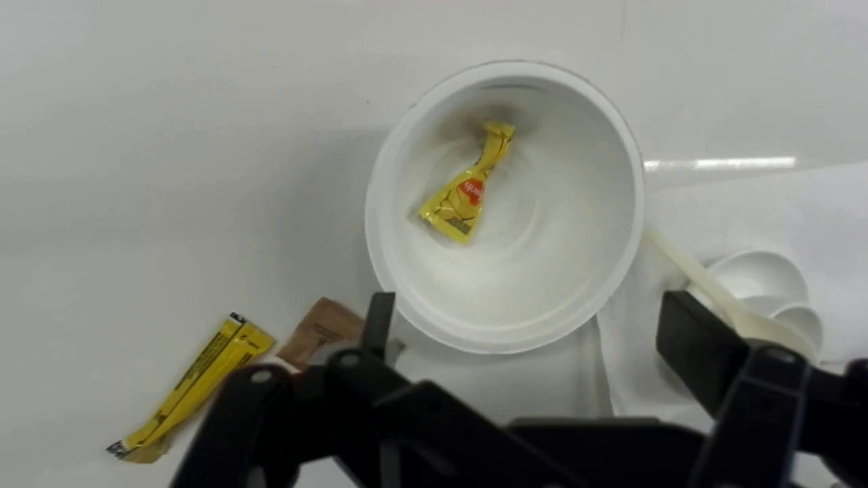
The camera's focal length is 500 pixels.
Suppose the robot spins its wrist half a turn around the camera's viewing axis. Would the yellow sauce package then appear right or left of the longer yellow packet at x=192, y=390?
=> Left
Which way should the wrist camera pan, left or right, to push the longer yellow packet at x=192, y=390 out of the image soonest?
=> Right
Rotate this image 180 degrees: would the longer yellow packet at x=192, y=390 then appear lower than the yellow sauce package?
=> No
